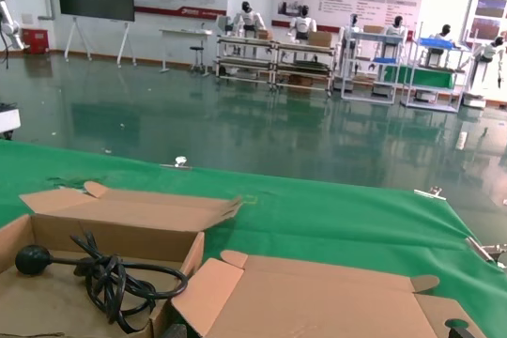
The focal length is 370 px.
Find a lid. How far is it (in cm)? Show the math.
Position in the image: (140, 208)
Edges: (28, 194), (232, 217)
Apparent size = √((232 − 28)² + (217 − 194)²) = 205 px
Physical size ≈ 31.5 cm
Distance = focal length × physical size / apparent size = 370 × 31.5 / 205 = 56.9 cm
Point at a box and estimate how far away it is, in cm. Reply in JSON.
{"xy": [44, 312], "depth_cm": 40.2}
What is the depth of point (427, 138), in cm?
486.9
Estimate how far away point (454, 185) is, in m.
3.47
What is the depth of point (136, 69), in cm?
673.3
